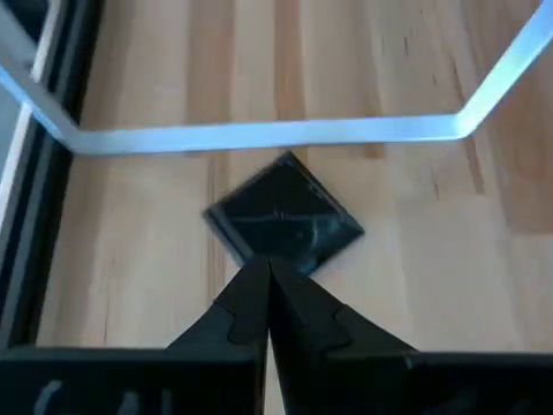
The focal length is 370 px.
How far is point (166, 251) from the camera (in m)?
0.183
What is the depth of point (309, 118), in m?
0.201
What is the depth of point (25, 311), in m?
0.176
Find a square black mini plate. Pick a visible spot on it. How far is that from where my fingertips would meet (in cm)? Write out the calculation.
Where the fingertips would meet: pixel (273, 275), depth ≈ 11.0 cm
Square black mini plate: pixel (278, 218), depth ≈ 17.9 cm
Ahead = object depth - fingertip depth = 17.9 - 11.0 = 6.9 cm
Right of the fingertips ≈ 0.9 cm
Down from the fingertips ≈ -1.5 cm
Distance = √(ahead² + right² + down²) = √(6.9² + 0.9² + (-1.5)²) = 7.1 cm
